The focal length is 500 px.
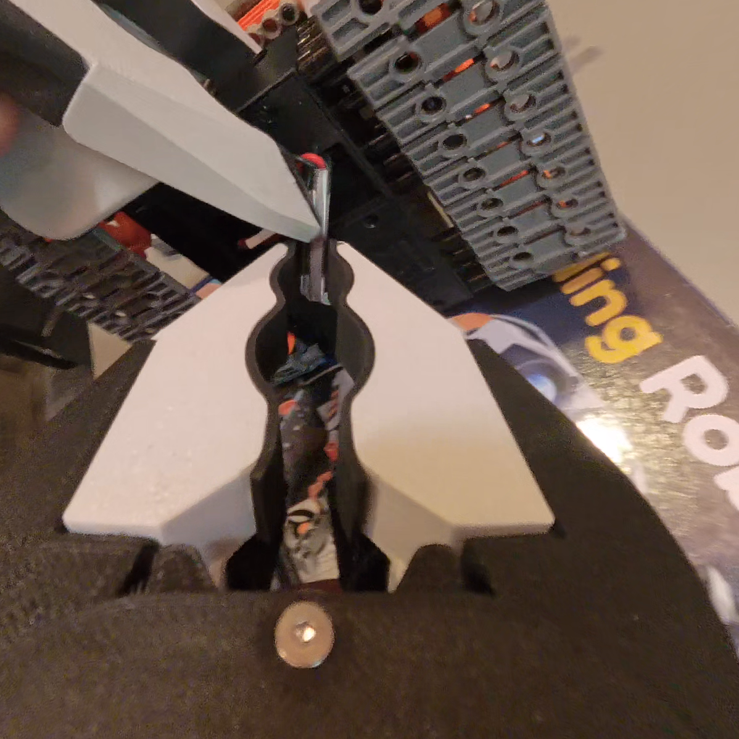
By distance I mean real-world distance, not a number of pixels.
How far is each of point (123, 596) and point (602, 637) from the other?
0.051 m

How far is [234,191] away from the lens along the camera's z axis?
104 mm

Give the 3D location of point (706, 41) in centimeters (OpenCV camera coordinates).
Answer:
(15.7, -15.8, 23.3)

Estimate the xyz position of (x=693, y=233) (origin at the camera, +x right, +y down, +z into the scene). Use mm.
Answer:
(131, -60, 216)

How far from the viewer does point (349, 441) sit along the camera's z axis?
77 mm

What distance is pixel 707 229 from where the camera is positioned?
0.703ft

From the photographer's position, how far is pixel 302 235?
0.413ft

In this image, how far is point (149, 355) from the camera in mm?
86

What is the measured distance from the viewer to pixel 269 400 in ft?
0.266

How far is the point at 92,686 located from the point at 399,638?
0.095ft

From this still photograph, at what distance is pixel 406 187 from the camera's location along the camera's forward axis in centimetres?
14.3

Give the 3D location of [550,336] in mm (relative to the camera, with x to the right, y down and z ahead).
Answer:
(59, -14, 177)

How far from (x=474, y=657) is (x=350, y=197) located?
12.0cm

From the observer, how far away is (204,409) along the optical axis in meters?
0.079

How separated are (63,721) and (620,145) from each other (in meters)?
0.279

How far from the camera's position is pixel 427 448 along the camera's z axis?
7.8 centimetres
